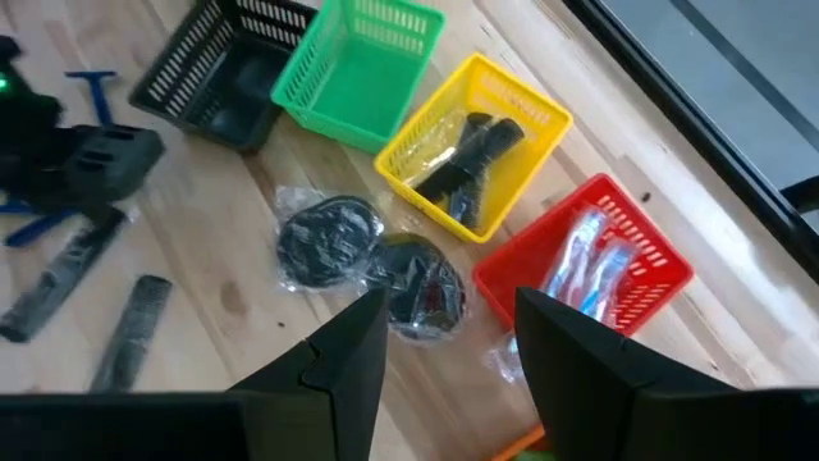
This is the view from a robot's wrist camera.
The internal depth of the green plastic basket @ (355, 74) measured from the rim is 5.5 cm.
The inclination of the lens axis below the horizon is 72 deg.
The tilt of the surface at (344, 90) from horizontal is 0 deg.
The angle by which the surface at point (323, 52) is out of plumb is 8 deg.
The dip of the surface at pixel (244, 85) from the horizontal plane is 1 deg.
